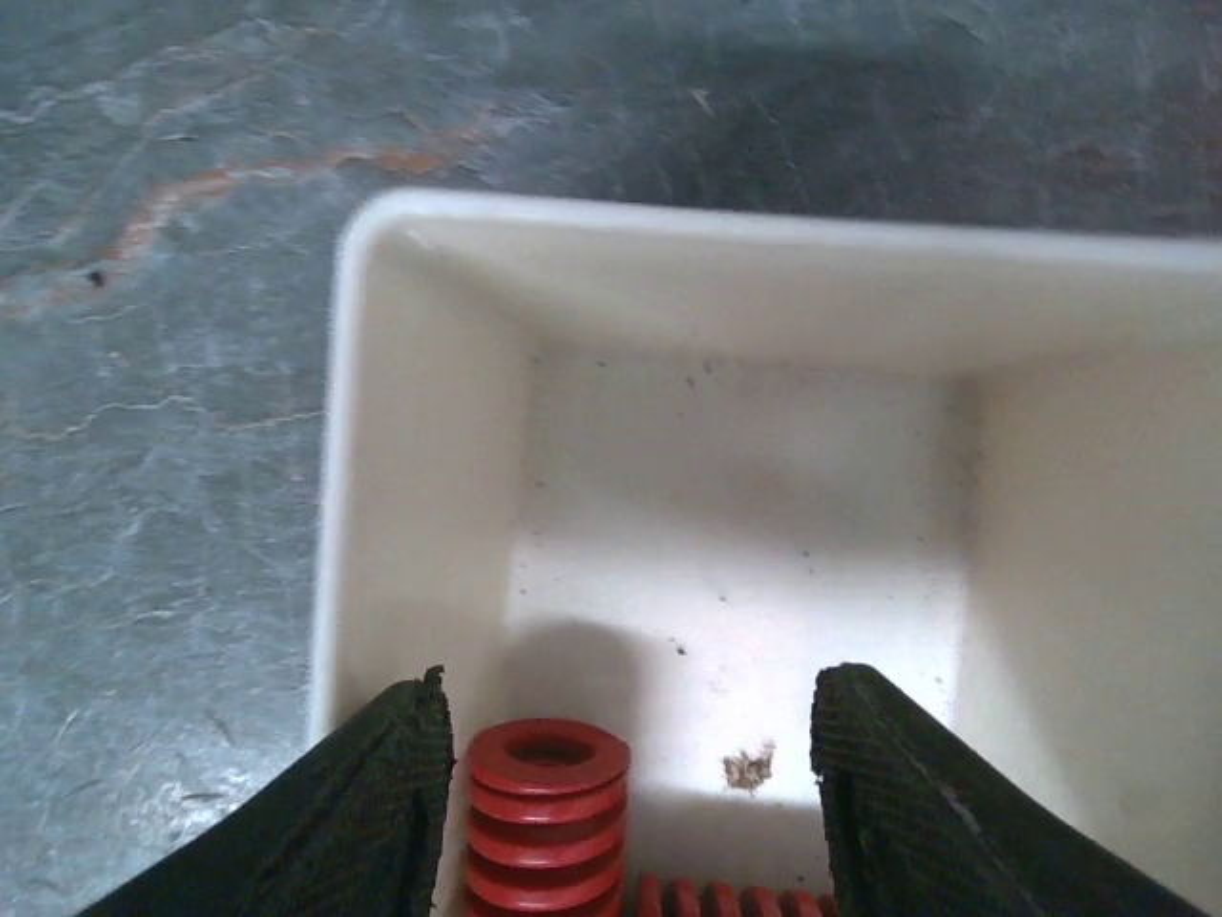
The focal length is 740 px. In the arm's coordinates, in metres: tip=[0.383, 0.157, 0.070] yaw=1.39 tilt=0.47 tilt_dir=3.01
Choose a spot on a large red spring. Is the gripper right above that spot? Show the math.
Large red spring: pixel (548, 778)
Going straight down, the gripper lands at: (623, 619)
Offset right in the picture ≈ -0.012 m
Offset up in the picture ≈ -0.023 m
Picture right, in the arm's axes = (cos(yaw), sin(yaw)) = (cos(1.39), sin(1.39)) = (0.180, 0.984)
Picture up, in the arm's axes = (-sin(yaw), cos(yaw)) = (-0.984, 0.180)
Move = offset right × picture right + offset up × picture up = -0.012 × (0.180, 0.984) + (-0.023) × (-0.984, 0.180) = (0.020, -0.016) m
Target = tip + move = (0.383, 0.157) + (0.020, -0.016) = (0.403, 0.141) m
Length of the move = √(0.020² + (-0.016)²) = 0.026 m
Lined up (within 0.02 m)? 0.026 ≥ 0.02, so no
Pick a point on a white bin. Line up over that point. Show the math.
White bin: pixel (669, 463)
Going straight down, the gripper lands at: (623, 619)
Offset right in the picture ≈ 0.010 m
Offset up in the picture ≈ 0.031 m
Picture right, in the arm's axes = (cos(yaw), sin(yaw)) = (cos(1.39), sin(1.39)) = (0.180, 0.984)
Picture up, in the arm's axes = (-sin(yaw), cos(yaw)) = (-0.984, 0.180)
Move = offset right × picture right + offset up × picture up = 0.010 × (0.180, 0.984) + 0.031 × (-0.984, 0.180) = (-0.029, 0.015) m
Target = tip + move = (0.383, 0.157) + (-0.029, 0.015) = (0.354, 0.172) m
Length of the move = √((-0.029)² + 0.015²) = 0.033 m
Lined up before the move (within 0.02 m)? 0.033 ≥ 0.02, so no
